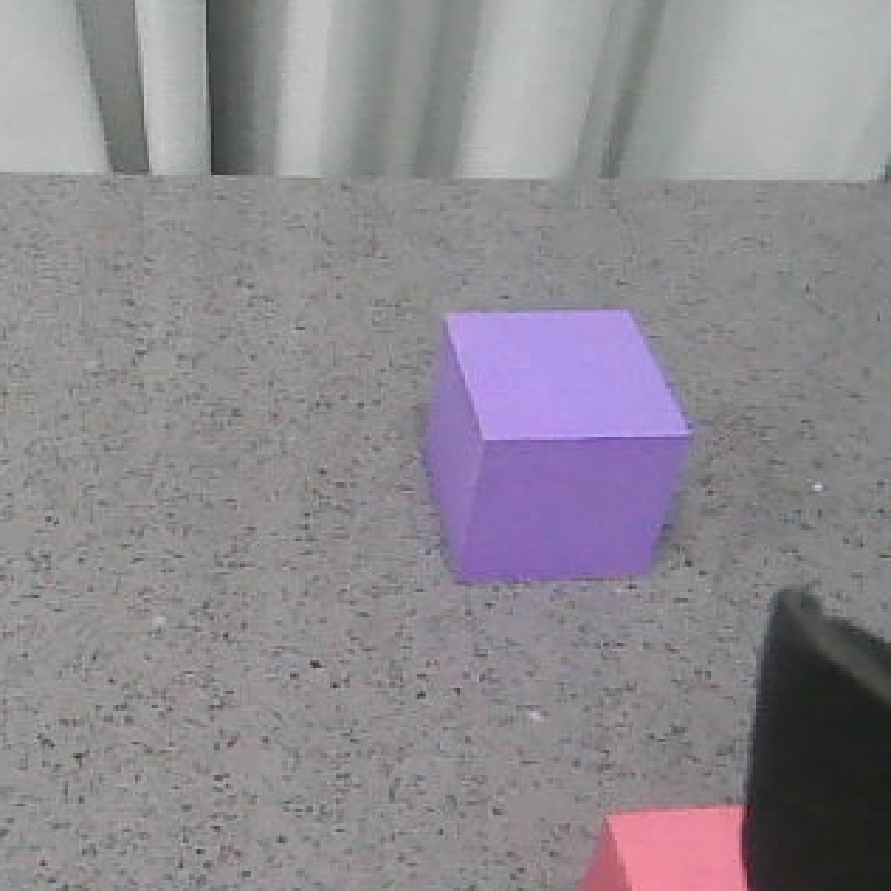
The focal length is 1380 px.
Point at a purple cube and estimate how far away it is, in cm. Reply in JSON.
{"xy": [556, 444], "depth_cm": 39.3}
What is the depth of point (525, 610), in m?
0.42
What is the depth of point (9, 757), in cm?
37.3
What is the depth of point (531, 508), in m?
0.41
